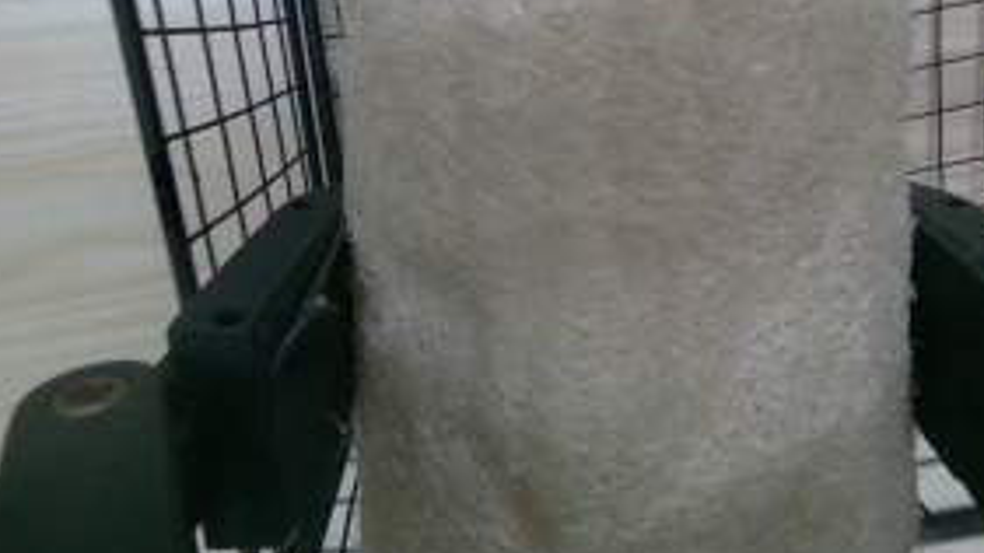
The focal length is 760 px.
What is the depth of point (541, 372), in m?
0.068
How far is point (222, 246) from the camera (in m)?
0.178
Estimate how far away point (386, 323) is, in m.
0.076
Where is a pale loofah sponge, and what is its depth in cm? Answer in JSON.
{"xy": [625, 190], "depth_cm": 6.7}
